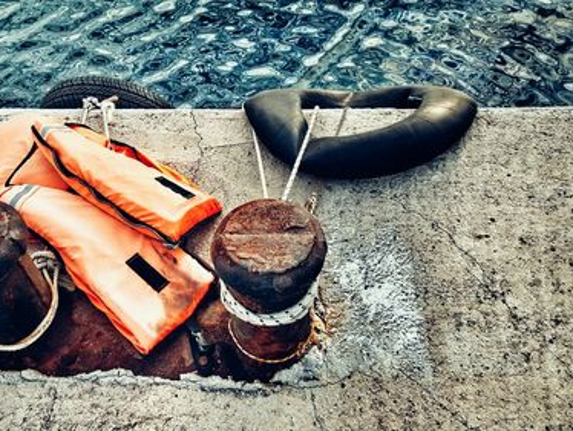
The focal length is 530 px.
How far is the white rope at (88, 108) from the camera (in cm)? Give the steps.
Edges: (89, 96), (86, 124)
True span ≈ 18.1 cm
Span in the image = sqrt((89 - 86)^2 + (124 - 96)^2) = 28 px
Distance from the camera = focal length * true span / span in the image = 530 * 18.1 / 28 = 342.6 cm
